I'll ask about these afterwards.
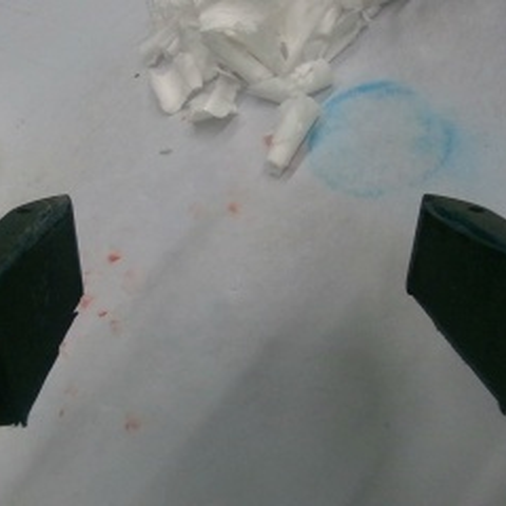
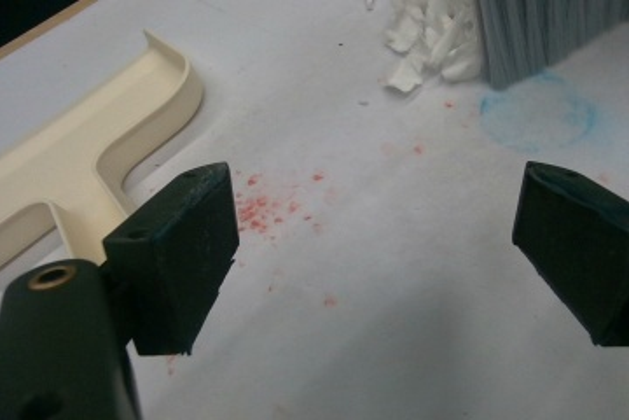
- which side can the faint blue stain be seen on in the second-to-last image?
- right
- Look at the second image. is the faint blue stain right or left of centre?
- right
